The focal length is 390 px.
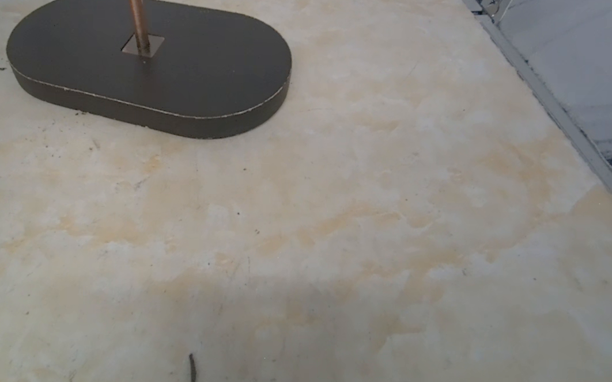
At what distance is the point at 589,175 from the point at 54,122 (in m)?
0.319

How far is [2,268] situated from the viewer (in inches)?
6.42

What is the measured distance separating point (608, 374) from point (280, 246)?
0.139 m

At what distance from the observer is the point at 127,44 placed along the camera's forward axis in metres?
0.246

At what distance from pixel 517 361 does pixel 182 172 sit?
0.570 feet

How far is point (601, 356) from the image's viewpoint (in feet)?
0.673

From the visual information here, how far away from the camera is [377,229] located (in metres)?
0.219

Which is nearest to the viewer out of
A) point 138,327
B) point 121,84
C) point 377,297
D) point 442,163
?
point 138,327

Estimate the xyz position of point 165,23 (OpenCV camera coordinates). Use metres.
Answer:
(-0.104, -0.116, 0.266)

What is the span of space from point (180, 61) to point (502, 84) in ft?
0.720

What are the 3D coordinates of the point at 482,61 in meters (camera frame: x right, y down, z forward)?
(0.119, -0.088, 0.318)

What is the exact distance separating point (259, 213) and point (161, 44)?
137 mm

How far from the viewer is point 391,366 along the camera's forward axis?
0.597 ft

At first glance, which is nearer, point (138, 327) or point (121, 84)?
point (138, 327)

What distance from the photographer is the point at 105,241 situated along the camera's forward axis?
183mm

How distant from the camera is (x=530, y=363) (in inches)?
7.73

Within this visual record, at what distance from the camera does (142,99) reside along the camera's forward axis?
21.9 centimetres

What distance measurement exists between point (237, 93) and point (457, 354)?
0.164m

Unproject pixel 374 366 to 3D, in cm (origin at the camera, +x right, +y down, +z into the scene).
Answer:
(2.6, 6.8, 18.0)

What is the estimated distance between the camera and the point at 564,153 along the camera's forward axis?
276 millimetres

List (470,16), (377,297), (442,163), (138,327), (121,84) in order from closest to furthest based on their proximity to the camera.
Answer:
(138,327) < (377,297) < (121,84) < (442,163) < (470,16)

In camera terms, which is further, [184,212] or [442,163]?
[442,163]

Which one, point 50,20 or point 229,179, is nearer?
point 229,179
